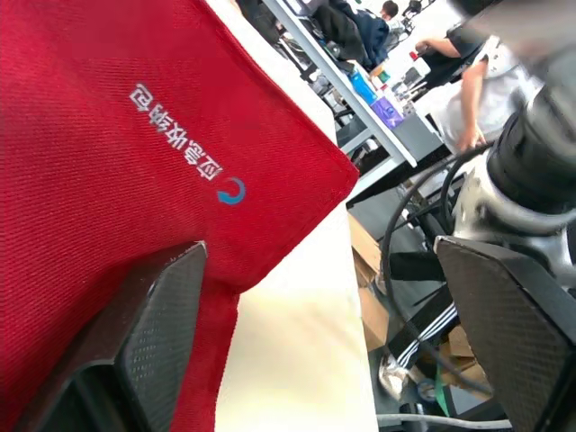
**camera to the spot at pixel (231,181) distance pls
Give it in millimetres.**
107 mm

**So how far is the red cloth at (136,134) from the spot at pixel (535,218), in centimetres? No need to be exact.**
21 cm

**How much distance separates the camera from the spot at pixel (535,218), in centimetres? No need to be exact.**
19 cm

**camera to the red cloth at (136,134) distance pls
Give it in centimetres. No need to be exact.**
9 cm

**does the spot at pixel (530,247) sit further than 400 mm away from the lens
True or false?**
false

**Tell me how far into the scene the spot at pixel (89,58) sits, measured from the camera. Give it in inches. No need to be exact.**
3 in

